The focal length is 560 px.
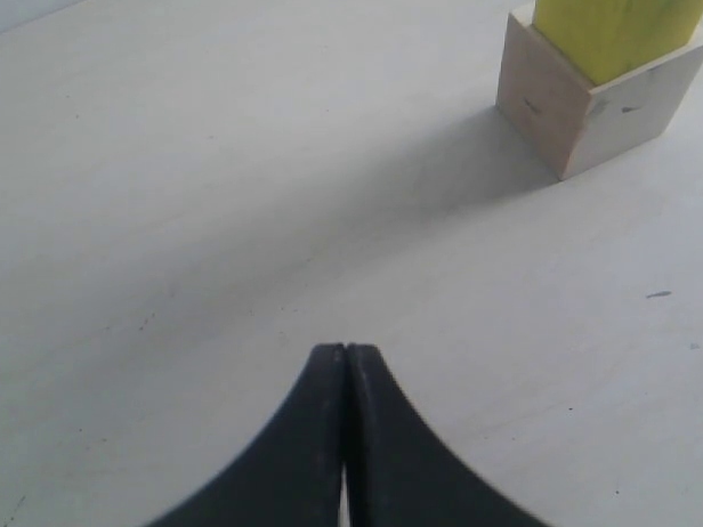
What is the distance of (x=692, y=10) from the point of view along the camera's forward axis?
0.28m

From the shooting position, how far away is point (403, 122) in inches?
16.00

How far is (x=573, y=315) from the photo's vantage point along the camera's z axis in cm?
32.5

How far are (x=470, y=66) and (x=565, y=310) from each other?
8.01 inches

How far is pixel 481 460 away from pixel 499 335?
0.224 ft

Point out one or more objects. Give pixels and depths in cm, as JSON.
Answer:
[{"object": "large cube", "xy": [574, 102], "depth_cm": 31.5}]

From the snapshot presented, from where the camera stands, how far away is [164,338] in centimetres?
34.9

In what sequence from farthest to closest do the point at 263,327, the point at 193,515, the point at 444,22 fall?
1. the point at 444,22
2. the point at 263,327
3. the point at 193,515

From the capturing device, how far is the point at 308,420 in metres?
0.09

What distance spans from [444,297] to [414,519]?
28.2cm

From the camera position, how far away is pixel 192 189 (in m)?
0.40

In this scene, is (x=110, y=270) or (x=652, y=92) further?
(x=110, y=270)

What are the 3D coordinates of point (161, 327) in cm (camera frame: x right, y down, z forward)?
(-11.8, 4.0, 35.3)

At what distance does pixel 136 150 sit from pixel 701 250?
1.271ft

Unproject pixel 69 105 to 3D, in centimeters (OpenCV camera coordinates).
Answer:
(-23.2, -13.0, 45.7)

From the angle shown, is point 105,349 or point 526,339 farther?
point 105,349

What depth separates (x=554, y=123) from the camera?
344 millimetres

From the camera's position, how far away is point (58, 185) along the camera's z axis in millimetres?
418
